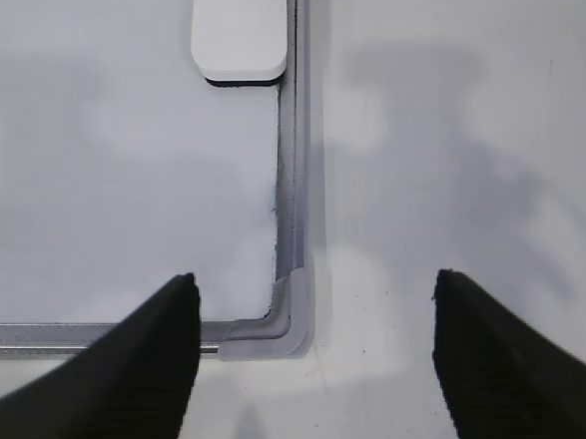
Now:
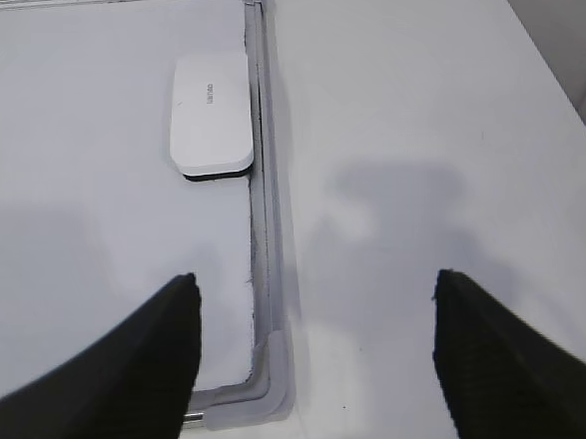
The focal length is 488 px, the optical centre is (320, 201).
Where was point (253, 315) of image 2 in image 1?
[275, 247]
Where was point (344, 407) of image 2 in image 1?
[364, 351]
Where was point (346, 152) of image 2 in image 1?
[391, 66]
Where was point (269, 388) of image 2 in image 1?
[288, 328]
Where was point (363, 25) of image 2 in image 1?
out of view
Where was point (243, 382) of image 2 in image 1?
[261, 318]
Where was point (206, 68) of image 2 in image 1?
out of view
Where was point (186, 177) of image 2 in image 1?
[208, 80]
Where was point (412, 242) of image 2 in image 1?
[455, 181]
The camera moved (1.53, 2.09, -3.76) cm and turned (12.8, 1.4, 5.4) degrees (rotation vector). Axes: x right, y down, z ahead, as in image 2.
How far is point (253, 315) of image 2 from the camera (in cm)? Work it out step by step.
Same point in image 1: (275, 247)
Lens distortion: small
Corrected for the turn = (275, 247) rotated by (-12.8, -1.4, -5.4) degrees = (271, 366)
Disparity in y = 366 - 315 = 51 px
Pixels from centre = 366 - 201 = 165 px
Depth = (focal length * move down - pixels from centre * move ahead) / disparity = (488 * 2.09 - 165 * (-3.76)) / 51 = (1019.92 - (-620.4)) / 51 = 1640.32 / 51 = 32.2 cm
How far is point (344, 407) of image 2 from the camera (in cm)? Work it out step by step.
Same point in image 1: (364, 351)
Lens distortion: small
Corrected for the turn = (364, 351) rotated by (-12.8, -1.4, -5.4) degrees = (377, 476)
Disparity in y = 476 - 407 = 69 px
Pixels from centre = 476 - 201 = 275 px
Depth = (focal length * move down - pixels from centre * move ahead) / disparity = (488 * 2.09 - 275 * (-3.76)) / 69 = (1019.92 - (-1034)) / 69 = 2053.92 / 69 = 29.8 cm
